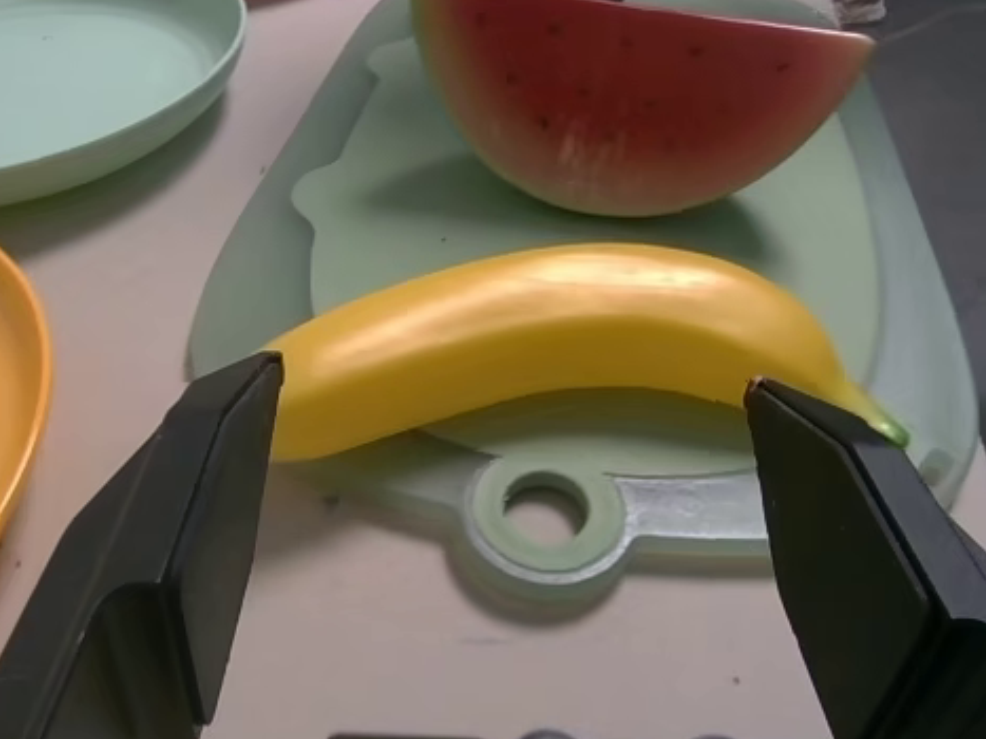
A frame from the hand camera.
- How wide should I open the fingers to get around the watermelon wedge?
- about 60 mm
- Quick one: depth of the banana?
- about 192 mm
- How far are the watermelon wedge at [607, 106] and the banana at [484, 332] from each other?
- about 94 mm
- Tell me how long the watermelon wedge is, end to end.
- about 114 mm
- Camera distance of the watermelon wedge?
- about 245 mm
